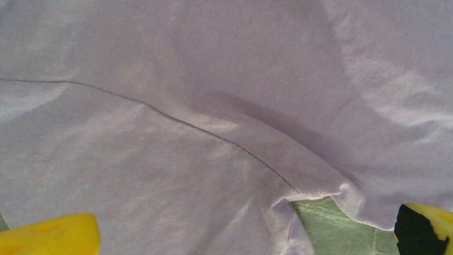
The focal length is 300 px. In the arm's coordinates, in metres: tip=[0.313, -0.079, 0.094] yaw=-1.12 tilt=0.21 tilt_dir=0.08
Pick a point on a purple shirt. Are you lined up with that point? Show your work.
Purple shirt: pixel (231, 77)
Going straight down, the gripper lands at: (235, 134)
Error right in the image ~ -0.001 m
Error up in the image ~ 0.033 m
Image right, in the arm's axes = (cos(yaw), sin(yaw)) = (cos(-1.12), sin(-1.12)) = (0.436, -0.900)
Image up, in the arm's axes = (-sin(yaw), cos(yaw)) = (0.900, 0.436)
Move = error right * image right + error up * image up = -0.001 * (0.436, -0.900) + 0.033 * (0.900, 0.436) = (0.029, 0.015) m
Target = tip + move = (0.313, -0.079) + (0.029, 0.015) = (0.342, -0.064) m
Distance to move = sqrt(0.029**2 + 0.015**2) = 0.033 m
Lined up (within 0.02 m)? 0.033 >= 0.02, so no
